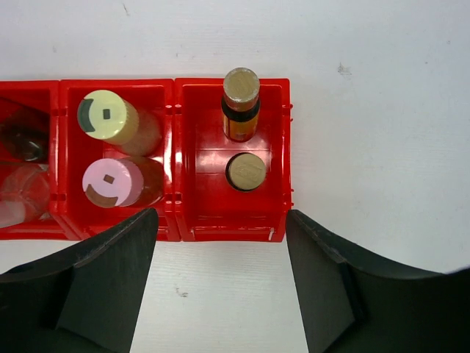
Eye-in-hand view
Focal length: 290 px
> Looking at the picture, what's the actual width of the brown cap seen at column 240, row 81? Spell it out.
Three centimetres.
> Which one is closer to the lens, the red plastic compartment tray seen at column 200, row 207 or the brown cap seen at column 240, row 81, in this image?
The brown cap.
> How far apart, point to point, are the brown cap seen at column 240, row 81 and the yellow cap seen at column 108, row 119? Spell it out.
Thirteen centimetres.
